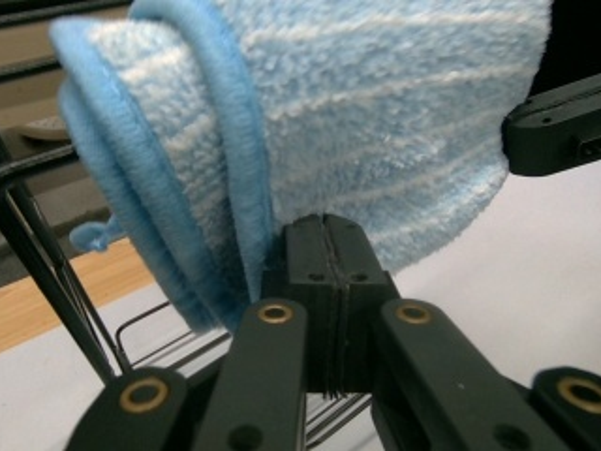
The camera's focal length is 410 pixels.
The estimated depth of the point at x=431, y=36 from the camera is 12.2 centimetres.
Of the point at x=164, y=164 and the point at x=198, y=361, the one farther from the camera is the point at x=198, y=361.
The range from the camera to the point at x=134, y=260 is 42.4 centimetres.
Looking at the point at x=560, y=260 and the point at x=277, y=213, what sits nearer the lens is the point at x=277, y=213.
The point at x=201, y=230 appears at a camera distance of 11.1 centimetres.
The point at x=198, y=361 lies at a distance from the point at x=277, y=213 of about 26.0 centimetres.
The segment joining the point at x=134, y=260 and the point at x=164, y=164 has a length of 36.1 centimetres.
